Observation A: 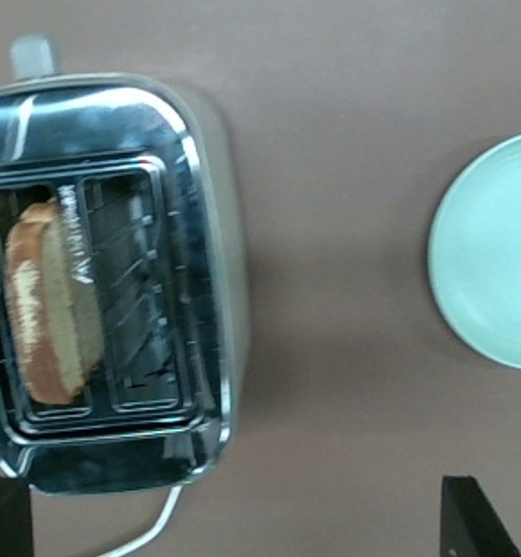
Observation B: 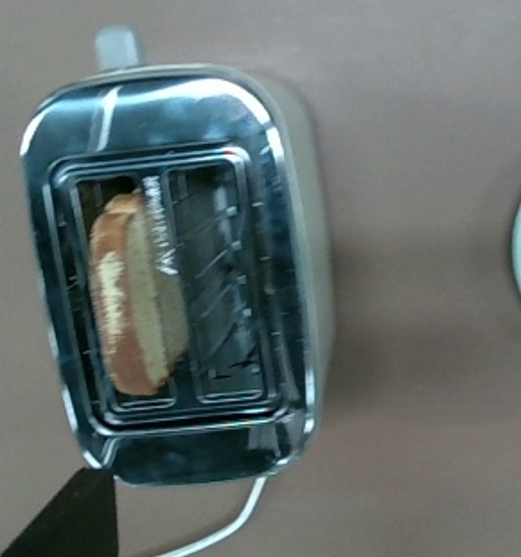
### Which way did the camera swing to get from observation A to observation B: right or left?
left

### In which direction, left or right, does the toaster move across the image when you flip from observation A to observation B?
right

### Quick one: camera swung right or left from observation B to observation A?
right

